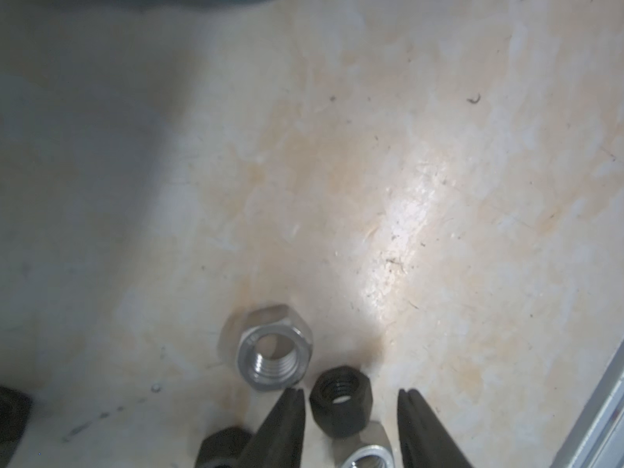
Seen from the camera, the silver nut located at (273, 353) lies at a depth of 8.9 cm.
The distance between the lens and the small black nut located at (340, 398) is 9.4 cm.
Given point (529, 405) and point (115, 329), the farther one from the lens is point (529, 405).
